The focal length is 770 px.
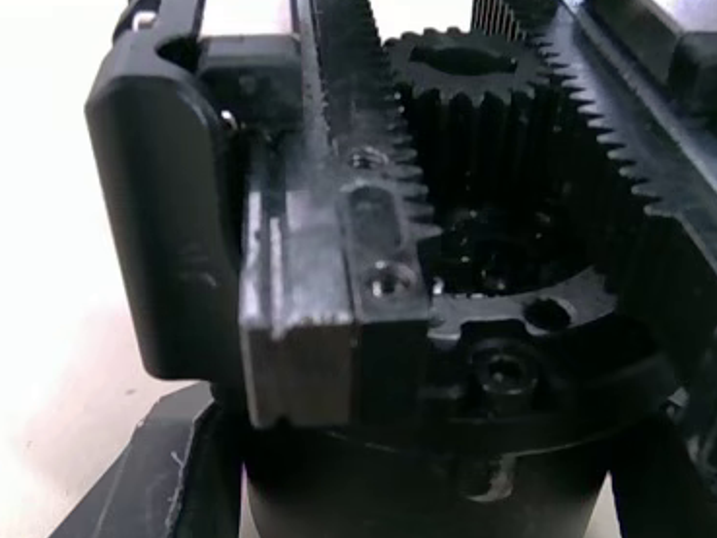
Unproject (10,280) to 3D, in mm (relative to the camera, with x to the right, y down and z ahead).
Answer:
(-64, 2, 141)

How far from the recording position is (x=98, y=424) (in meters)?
0.115

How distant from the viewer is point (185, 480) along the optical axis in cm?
6.7

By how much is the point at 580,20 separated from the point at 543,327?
3.1 centimetres

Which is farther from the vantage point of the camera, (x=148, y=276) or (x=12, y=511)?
(x=12, y=511)

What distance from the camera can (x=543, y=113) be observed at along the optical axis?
0.073 meters

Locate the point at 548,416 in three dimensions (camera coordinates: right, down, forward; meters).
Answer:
(0.015, 0.012, 0.060)

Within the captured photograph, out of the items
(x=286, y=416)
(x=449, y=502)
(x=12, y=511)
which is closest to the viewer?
(x=286, y=416)

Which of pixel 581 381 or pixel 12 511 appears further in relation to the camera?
pixel 12 511

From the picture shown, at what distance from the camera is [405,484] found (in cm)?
7.0

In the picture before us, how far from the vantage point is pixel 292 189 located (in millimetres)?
56

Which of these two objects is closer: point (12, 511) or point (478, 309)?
point (478, 309)

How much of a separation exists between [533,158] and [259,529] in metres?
0.056

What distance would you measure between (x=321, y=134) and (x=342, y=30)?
1.6cm

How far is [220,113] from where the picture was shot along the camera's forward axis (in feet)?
0.193

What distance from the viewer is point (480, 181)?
0.078 meters

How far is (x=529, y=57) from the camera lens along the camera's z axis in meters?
0.077

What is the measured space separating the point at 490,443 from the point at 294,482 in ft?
0.083

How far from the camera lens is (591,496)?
3.26 inches

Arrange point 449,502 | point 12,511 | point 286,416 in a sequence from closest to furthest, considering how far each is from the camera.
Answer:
point 286,416
point 449,502
point 12,511

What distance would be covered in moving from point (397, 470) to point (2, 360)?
0.272ft

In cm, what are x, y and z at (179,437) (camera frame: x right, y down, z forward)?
(-1.7, 1.6, 7.2)
